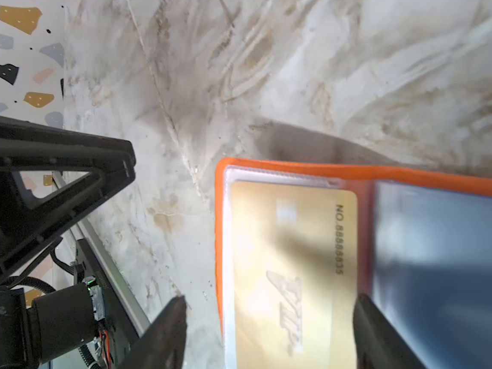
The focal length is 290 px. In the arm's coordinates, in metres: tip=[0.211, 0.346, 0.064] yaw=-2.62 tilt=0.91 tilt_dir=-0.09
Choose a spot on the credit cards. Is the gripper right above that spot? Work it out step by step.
Credit cards: at (292, 271)
Going straight down, the gripper lands at: (309, 288)
Offset right in the picture ≈ -0.007 m
Offset up in the picture ≈ 0.004 m
Picture right, in the arm's axes = (cos(yaw), sin(yaw)) = (cos(-2.62), sin(-2.62)) = (-0.867, -0.498)
Picture up, in the arm's axes = (-sin(yaw), cos(yaw)) = (0.498, -0.867)
Move = offset right * picture right + offset up * picture up = -0.007 * (-0.867, -0.498) + 0.004 * (0.498, -0.867) = (0.008, 0.000) m
Goal = tip + move = (0.211, 0.346) + (0.008, 0.000) = (0.219, 0.346) m
Length of the move = sqrt(0.008^2 + 0.000^2) = 0.008 m
Lined up (within 0.02 m)? 0.008 < 0.02, so yes
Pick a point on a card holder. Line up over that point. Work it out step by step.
Card holder: at (488, 186)
Going straight down, the gripper lands at: (309, 288)
Offset right in the picture ≈ 0.052 m
Offset up in the picture ≈ 0.039 m
Picture right, in the arm's axes = (cos(yaw), sin(yaw)) = (cos(-2.62), sin(-2.62)) = (-0.867, -0.498)
Picture up, in the arm's axes = (-sin(yaw), cos(yaw)) = (0.498, -0.867)
Move = offset right * picture right + offset up * picture up = 0.052 * (-0.867, -0.498) + 0.039 * (0.498, -0.867) = (-0.026, -0.060) m
Goal = tip + move = (0.211, 0.346) + (-0.026, -0.060) = (0.185, 0.286) m
Length of the move = sqrt((-0.026)^2 + (-0.060)^2) = 0.065 m
Lined up already (within 0.02 m)? 0.065 >= 0.02, so no
